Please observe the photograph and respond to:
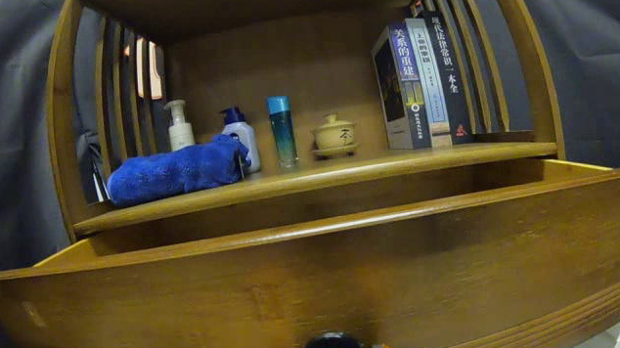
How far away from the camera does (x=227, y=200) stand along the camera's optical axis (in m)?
0.29

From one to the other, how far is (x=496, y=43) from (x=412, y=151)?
2.586ft

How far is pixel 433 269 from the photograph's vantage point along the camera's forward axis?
0.13 m

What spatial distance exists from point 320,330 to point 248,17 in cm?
68.5

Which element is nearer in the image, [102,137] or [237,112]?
[102,137]

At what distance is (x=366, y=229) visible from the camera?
12.4 centimetres

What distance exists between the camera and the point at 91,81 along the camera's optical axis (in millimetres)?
970

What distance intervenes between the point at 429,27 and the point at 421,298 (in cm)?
50.7

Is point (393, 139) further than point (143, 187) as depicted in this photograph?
Yes

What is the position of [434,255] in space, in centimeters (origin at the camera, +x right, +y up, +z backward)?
(5.3, -3.9, -12.5)

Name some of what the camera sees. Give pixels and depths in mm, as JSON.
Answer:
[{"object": "pump bottle", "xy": [180, 125], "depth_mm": 573}, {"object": "small lidded pot", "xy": [333, 135], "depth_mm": 565}, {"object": "blue towel", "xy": [176, 169], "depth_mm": 359}, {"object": "teal spray can", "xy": [282, 131], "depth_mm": 580}, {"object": "wooden drawer", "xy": [340, 272], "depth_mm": 126}, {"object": "countertop", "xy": [389, 162], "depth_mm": 287}]

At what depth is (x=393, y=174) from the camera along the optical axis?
28.5 centimetres

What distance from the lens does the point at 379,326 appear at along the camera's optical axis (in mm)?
128

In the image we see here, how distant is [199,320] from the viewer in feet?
0.42

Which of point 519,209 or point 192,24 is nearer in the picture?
point 519,209

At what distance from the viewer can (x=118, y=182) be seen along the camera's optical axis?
348 millimetres

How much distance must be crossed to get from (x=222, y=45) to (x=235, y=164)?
16.38 inches

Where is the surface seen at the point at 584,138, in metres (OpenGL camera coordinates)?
(1.029, 0.220, -0.888)
